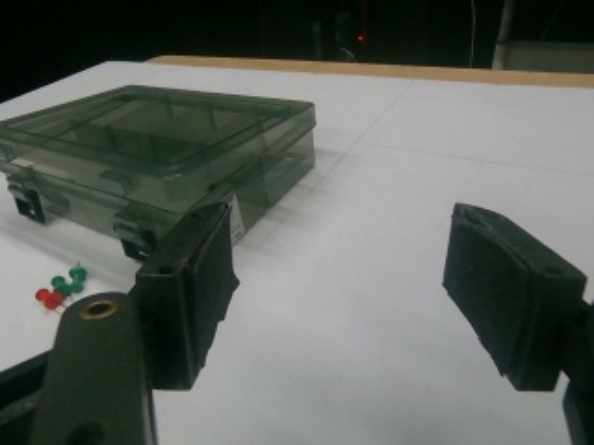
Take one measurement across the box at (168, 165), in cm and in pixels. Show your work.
Actual size ~ 20.6 cm
Endpoints: (13, 196), (310, 137)
Size in the image = sqrt((310 - 13)**2 + (196 - 137)**2) = 303 px
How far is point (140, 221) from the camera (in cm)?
20.7
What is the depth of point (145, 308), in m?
0.071
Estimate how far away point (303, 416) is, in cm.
15.1
